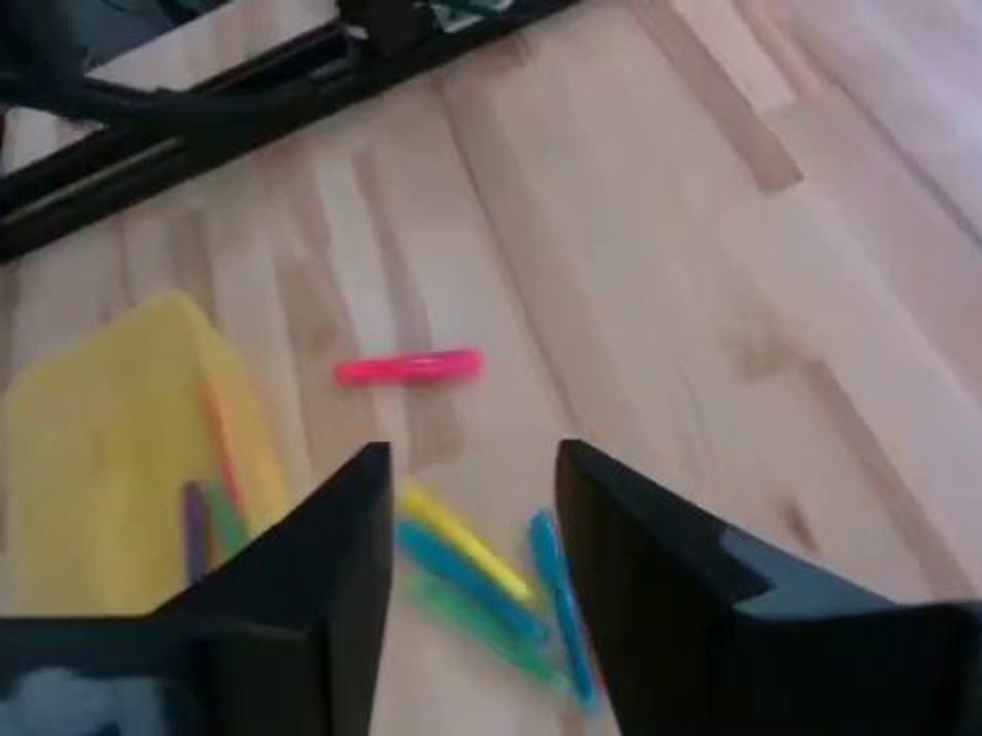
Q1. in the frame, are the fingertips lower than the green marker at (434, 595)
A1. no

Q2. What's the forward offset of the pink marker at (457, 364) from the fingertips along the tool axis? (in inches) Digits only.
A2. 9.6

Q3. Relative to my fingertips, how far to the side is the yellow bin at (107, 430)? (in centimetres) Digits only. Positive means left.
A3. 21.2

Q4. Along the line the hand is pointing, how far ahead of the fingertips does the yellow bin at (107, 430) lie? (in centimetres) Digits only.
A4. 28.2

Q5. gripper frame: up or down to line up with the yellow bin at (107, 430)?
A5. down

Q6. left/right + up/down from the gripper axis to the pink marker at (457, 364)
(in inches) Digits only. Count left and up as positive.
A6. -0.3, -2.9

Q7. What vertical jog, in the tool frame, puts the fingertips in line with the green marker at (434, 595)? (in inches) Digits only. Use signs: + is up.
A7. -6.3

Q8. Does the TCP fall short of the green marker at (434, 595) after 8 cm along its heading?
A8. yes

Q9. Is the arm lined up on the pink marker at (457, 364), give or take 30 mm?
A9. no

